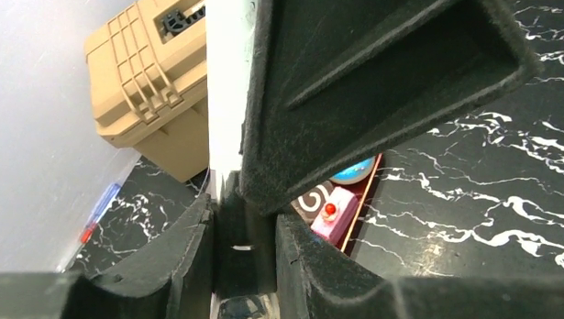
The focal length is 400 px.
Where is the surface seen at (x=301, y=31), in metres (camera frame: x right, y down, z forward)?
(0.004, -0.031, 0.096)

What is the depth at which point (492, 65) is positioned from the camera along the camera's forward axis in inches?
3.56

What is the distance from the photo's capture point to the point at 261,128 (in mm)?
107

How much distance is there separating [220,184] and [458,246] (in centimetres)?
41.0

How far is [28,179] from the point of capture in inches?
24.07

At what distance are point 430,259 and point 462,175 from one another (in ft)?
0.374

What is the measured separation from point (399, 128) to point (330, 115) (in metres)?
0.017

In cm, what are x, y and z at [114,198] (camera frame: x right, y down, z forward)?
(-31.0, 7.2, 71.0)

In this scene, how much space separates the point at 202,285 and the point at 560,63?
1.948 ft

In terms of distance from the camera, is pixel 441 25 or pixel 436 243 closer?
pixel 441 25

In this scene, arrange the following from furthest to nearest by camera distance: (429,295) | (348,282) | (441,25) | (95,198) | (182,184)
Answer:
1. (95,198)
2. (182,184)
3. (441,25)
4. (348,282)
5. (429,295)

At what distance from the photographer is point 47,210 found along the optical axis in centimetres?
64.4

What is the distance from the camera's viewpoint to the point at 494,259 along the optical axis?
0.440m

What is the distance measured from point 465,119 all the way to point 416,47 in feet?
1.607

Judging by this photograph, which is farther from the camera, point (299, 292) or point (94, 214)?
point (94, 214)

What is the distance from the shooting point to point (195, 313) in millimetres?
89

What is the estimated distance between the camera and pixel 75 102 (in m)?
0.651

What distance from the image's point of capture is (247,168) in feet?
0.369

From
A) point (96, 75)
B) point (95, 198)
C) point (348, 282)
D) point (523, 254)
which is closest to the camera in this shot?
point (348, 282)

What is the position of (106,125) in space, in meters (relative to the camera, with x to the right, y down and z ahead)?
(-0.231, -0.045, 0.506)

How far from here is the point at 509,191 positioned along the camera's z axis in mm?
471

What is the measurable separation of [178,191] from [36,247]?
10.28 inches

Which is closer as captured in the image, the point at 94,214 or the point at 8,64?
the point at 8,64
